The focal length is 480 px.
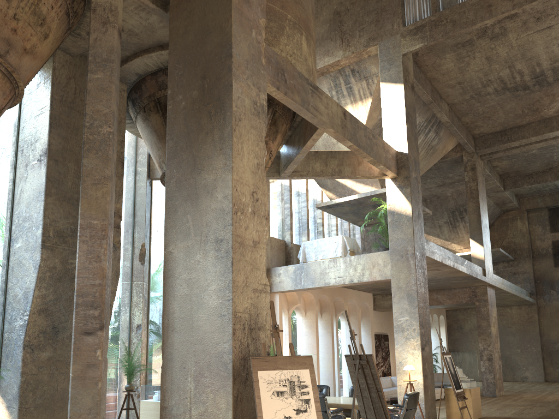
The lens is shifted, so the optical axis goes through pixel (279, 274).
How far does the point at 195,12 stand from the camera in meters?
5.84

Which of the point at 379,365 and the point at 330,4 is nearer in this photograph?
the point at 330,4

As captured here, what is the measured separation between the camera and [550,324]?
23859mm

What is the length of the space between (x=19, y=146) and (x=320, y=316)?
1073cm

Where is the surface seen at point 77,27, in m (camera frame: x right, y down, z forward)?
(-2.97, -3.63, 7.04)

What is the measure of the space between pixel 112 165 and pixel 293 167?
570 centimetres

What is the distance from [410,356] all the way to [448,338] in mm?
17000

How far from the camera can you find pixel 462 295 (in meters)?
17.3

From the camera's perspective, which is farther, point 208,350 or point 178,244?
point 178,244

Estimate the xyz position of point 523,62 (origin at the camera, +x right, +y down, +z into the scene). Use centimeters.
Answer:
(669, -582, 1317)

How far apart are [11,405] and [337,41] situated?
1158cm

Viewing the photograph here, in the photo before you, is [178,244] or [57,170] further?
[57,170]

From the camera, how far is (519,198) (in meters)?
24.9

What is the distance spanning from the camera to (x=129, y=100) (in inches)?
351

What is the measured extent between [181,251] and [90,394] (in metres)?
1.82

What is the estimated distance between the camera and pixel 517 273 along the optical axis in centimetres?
2474

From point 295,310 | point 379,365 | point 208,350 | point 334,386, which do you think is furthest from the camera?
point 295,310

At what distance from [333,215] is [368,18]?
235 inches

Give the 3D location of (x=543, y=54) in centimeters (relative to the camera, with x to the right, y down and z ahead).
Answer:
(707, -588, 1285)

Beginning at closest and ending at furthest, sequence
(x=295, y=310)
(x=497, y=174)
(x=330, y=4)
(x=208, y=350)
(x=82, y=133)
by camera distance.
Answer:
(x=208, y=350), (x=82, y=133), (x=330, y=4), (x=497, y=174), (x=295, y=310)

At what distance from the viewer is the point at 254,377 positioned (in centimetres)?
457

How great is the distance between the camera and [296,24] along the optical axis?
27.8 feet

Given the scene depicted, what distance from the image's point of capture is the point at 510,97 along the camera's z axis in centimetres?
1497
